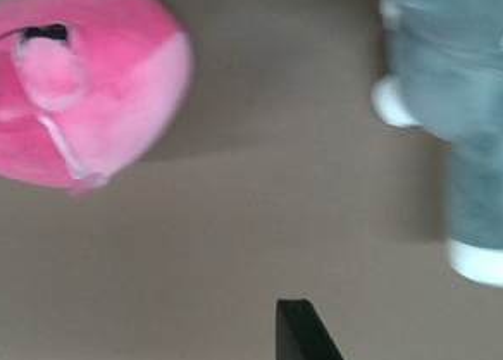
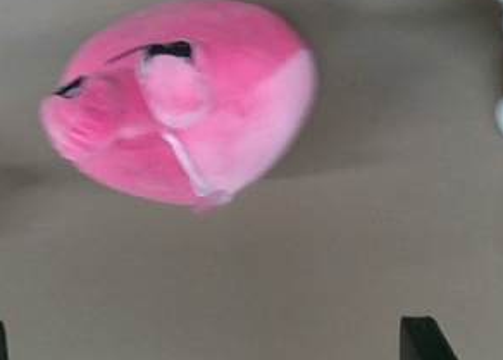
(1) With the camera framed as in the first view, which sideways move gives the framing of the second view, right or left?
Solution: Left.
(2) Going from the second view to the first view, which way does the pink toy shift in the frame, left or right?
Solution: Left.
